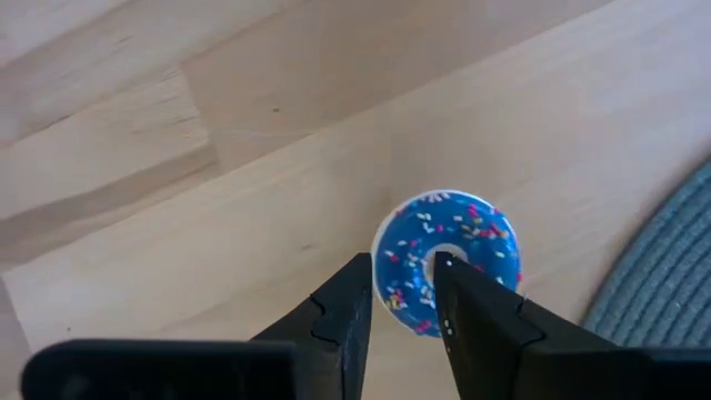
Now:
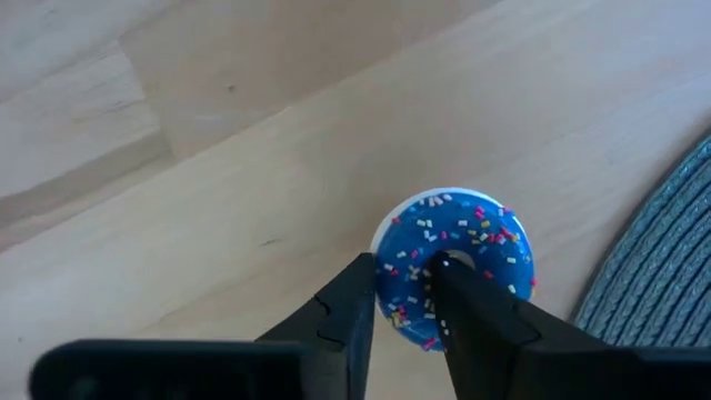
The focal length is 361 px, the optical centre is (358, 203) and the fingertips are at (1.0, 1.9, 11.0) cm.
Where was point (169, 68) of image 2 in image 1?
[222, 90]
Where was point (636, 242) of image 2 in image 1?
[638, 261]
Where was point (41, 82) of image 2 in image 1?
[106, 100]
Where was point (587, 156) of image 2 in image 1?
[592, 181]
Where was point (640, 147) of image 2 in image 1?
[641, 175]
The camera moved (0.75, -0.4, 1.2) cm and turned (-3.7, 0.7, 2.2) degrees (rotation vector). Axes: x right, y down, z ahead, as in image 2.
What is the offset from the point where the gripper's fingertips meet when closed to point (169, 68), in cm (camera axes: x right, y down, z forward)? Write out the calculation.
Same point in image 1: (222, 90)
Lens distortion: small
With the camera's turn undone = (222, 90) rotated by (3.7, -0.7, -2.2) degrees = (209, 69)
Parallax in x = 209 - 169 = 40 px
Pixels from centre = 209 - 358 = -149 px
Depth = (focal length * move right - pixels from centre * move ahead) / parallax = (361 * 0.75 - (-149) * 1.2) / 40 = (270.75 - (-178.8)) / 40 = 449.55 / 40 = 11.2 cm
Right of the camera = (x - centre x) * depth / focal length = (169 - 358) * 11.2 / 361 = -5.9 cm
Down from the camera = (y - centre y) * depth / focal length = (68 - 203) * 11.2 / 361 = -4.2 cm
Offset = (right, down, depth) - fingertips = (-5.9, -4.2, 11.2) - (1.0, 1.9, 11.0) = (-6.9, -6.1, 0.2) cm
Between the fingers? no
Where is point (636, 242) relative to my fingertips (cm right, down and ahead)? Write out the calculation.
Same point in image 1: (638, 261)
Lens distortion: small
With the camera's turn undone = (638, 261) rotated by (3.7, -0.7, -2.2) degrees = (631, 226)
Parallax in y = 226 - 242 = -16 px
Pixels from centre = 226 - 203 = 23 px
Depth = (focal length * move down - pixels from centre * move ahead) / parallax = (361 * (-0.4) - 23 * 1.2) / (-16) = (-144.4 - 27.6) / (-16) = -172 / (-16) = 10.8 cm
Right of the camera = (x - centre x) * depth / focal length = (636 - 358) * 10.8 / 361 = 8.3 cm
Down from the camera = (y - centre y) * depth / focal length = (242 - 203) * 10.8 / 361 = 1.2 cm
Offset = (right, down, depth) - fingertips = (8.3, 1.2, 10.8) - (1.0, 1.9, 11.0) = (7.3, -0.7, -0.2) cm
Between the fingers? no
